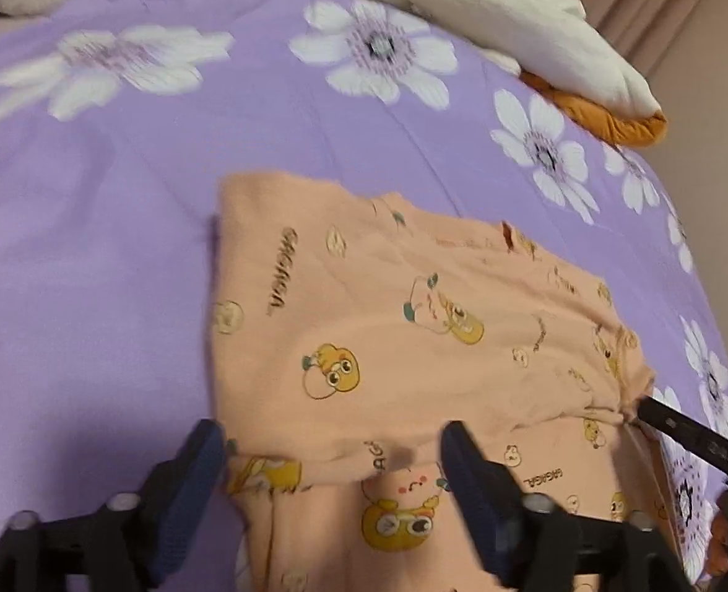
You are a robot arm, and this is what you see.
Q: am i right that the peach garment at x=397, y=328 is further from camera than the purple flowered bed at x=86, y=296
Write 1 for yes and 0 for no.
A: 1
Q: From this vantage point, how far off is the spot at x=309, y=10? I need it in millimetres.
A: Looks like 400 mm.
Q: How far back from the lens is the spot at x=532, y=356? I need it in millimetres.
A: About 219 mm.
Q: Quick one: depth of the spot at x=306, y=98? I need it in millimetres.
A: The depth is 321 mm.
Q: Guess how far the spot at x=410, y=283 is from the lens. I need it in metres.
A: 0.203 m or so.
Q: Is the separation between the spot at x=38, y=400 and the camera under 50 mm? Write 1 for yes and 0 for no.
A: 0
